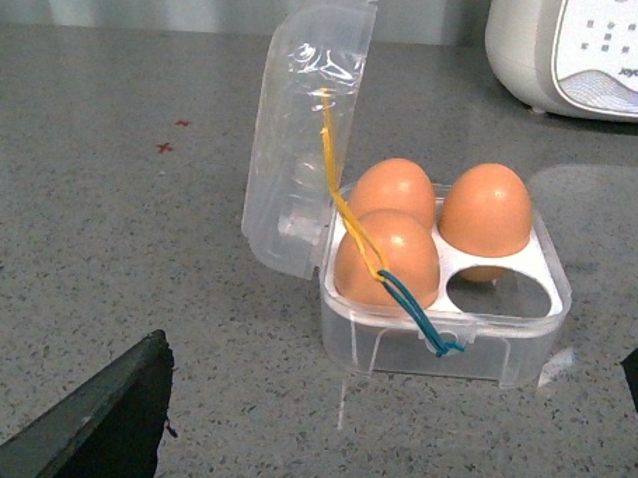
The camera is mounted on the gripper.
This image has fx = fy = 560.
Question: Camera distance of the surface at <533, 156> in cm? Leave out the unit.
Answer: 41.5

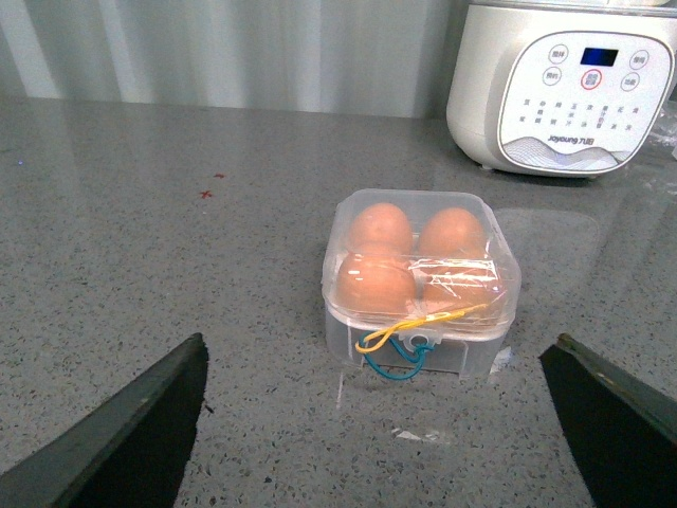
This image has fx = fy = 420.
Question: Camera distance of the box located at <422, 277> in cm? Leave out the unit.
Answer: 20.8

